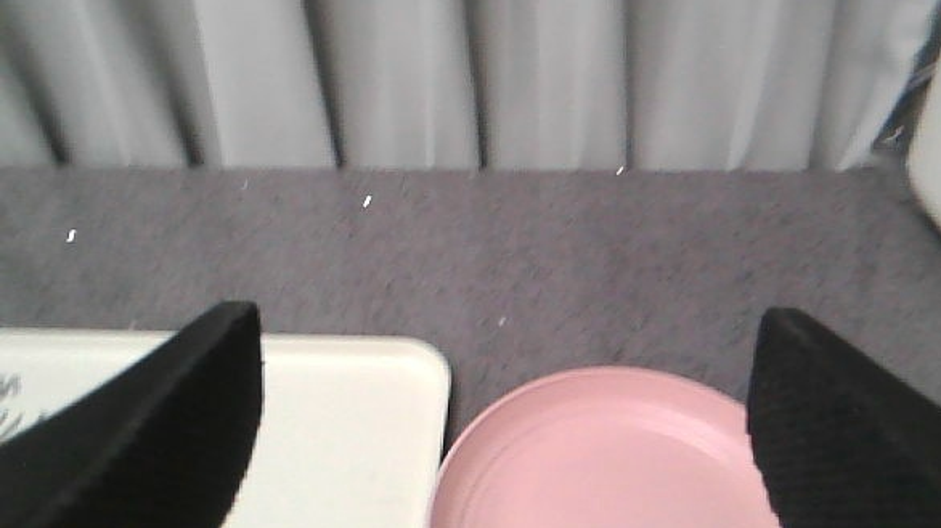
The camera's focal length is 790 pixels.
<question>How far must the fingertips go to be at the pink plate?</question>
<answer>Distance is 0.342 meters.</answer>
